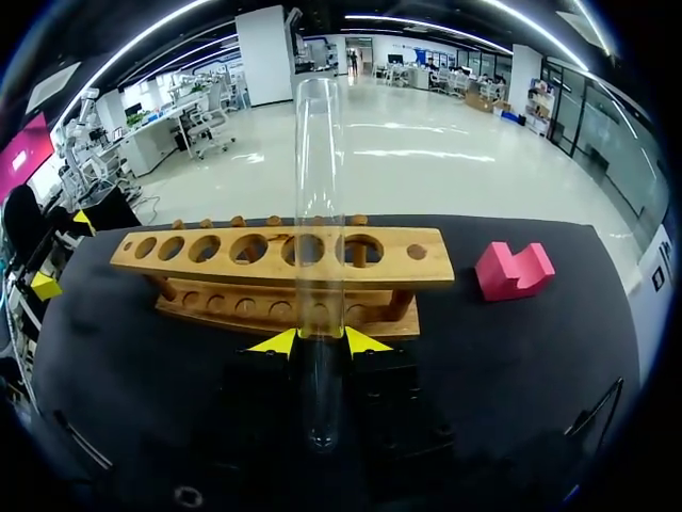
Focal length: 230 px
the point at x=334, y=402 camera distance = 9 cm
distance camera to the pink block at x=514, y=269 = 14 cm
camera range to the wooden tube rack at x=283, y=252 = 11 cm
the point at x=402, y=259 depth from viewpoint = 10 cm
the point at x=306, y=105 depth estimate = 9 cm
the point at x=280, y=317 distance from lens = 16 cm
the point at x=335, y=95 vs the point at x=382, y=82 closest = the point at x=335, y=95
